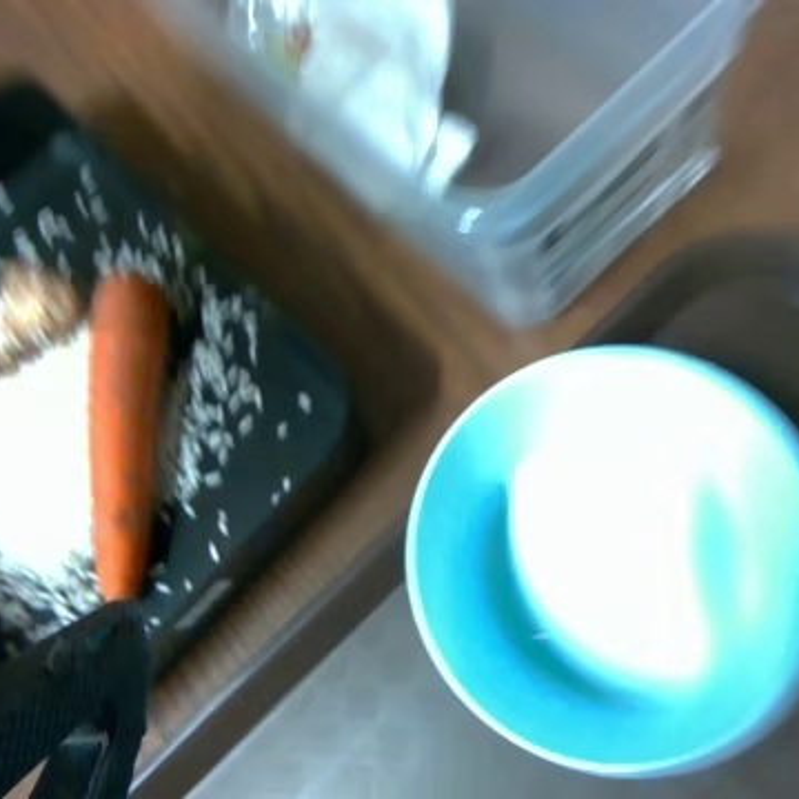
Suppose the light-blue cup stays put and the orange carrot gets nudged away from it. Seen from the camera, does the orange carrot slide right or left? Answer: Left.
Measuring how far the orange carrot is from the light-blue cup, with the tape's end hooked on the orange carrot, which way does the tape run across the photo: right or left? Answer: Right.
